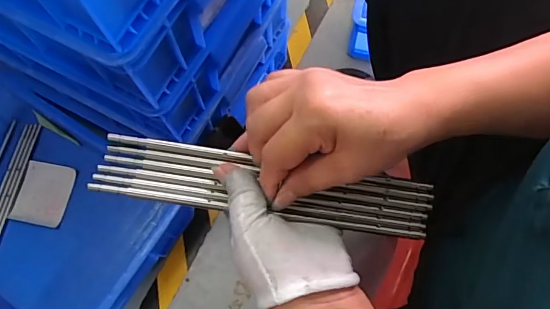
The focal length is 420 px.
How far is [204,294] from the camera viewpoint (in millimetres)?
664

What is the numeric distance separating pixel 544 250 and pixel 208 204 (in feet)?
0.691

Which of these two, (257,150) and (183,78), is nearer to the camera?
(257,150)

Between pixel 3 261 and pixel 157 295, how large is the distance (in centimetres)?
25.4

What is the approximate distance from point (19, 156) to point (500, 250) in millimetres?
763

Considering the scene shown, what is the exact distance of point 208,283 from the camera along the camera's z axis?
67.1 cm

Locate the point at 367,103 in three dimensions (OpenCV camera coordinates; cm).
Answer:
(5.8, -3.2, 26.6)

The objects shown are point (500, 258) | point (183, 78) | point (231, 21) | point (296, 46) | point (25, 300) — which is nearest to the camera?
point (500, 258)

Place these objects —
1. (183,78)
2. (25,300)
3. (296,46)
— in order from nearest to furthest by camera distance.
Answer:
1. (183,78)
2. (25,300)
3. (296,46)

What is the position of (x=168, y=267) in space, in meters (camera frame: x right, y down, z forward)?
(-0.175, 0.186, 0.698)

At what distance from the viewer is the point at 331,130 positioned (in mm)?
257

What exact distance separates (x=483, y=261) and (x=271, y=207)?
0.457ft

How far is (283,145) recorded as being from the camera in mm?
269

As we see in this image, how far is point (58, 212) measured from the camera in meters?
0.708

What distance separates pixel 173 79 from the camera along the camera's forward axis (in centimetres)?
43.9

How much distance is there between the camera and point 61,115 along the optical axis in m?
0.667

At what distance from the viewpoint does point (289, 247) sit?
27.8 centimetres

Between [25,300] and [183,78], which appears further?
[25,300]

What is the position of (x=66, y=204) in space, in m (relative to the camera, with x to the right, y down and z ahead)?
(-0.352, 0.084, 0.713)

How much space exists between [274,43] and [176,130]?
256 mm

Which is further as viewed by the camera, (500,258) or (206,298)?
(206,298)

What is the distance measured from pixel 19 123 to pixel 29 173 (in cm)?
9.8

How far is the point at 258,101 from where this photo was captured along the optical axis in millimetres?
298
